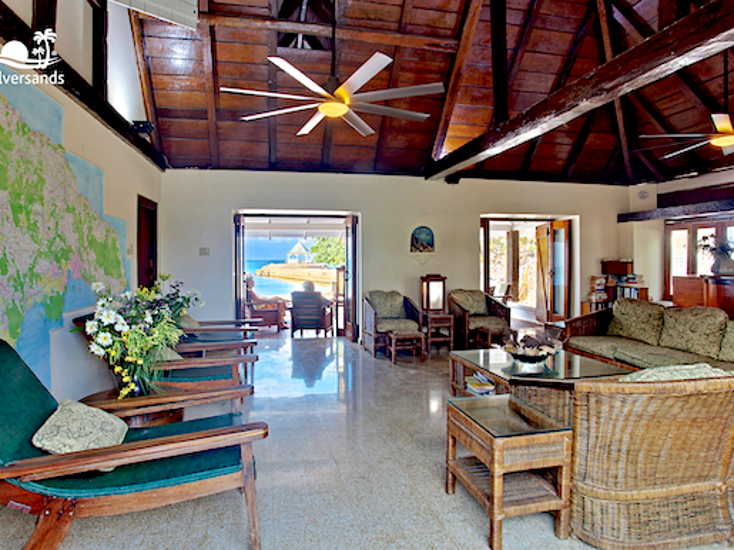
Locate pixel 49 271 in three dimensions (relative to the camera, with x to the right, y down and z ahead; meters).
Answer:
(-2.13, -0.02, 2.66)

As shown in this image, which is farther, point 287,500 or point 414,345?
point 414,345

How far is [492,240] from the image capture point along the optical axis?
43.6ft

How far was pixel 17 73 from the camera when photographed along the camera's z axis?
7.80 feet

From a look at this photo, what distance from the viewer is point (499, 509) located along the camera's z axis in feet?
6.21

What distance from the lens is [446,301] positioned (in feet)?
22.8

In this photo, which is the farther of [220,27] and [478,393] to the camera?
[220,27]

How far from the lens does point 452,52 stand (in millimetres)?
5355

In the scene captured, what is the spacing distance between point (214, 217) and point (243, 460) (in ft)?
16.3

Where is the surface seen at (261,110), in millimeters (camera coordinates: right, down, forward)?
(-1516, -2354, 5798)

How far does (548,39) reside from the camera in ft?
18.6

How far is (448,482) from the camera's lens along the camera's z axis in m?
2.36

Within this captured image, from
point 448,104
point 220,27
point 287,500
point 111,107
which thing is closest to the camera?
point 287,500

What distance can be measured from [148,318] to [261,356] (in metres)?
3.39

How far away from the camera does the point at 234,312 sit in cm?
625

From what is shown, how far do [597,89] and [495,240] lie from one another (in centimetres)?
1049

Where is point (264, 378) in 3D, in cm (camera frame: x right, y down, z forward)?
(-120, 120, 470)

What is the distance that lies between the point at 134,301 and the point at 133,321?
154 millimetres

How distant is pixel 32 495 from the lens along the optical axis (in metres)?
1.60

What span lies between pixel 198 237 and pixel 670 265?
8544 millimetres

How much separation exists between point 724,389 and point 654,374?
237mm

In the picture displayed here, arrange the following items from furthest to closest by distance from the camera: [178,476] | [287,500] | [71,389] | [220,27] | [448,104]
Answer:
[448,104]
[220,27]
[71,389]
[287,500]
[178,476]

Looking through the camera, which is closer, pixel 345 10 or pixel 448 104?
pixel 345 10
